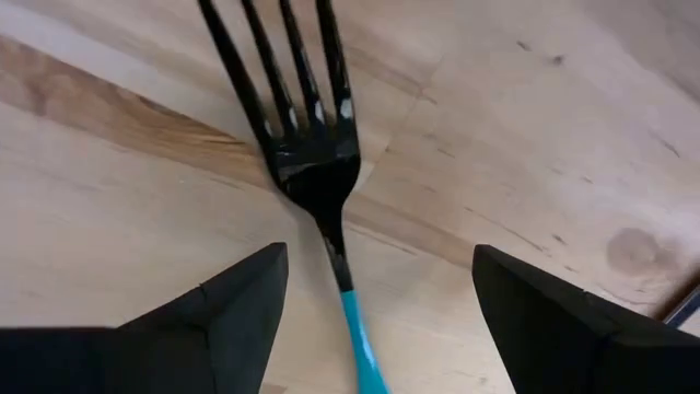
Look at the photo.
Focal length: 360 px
To aim directly at the fork, the end effector must shift, in its own camera frame, up.
Measured left/right from the fingertips, the fork sits 2cm to the left.
